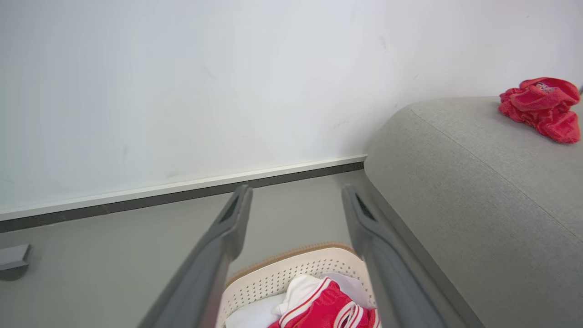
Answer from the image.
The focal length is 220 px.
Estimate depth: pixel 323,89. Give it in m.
Pixel 323,89 sits about 0.590 meters away.
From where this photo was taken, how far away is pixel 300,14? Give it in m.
Maybe 0.456 meters.
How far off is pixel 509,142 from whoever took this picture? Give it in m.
0.412 meters or so.
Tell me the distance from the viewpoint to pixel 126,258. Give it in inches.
20.6 inches from the camera.
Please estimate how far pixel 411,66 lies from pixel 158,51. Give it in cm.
Around 64.5 centimeters.
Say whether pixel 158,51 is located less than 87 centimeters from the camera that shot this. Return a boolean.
true
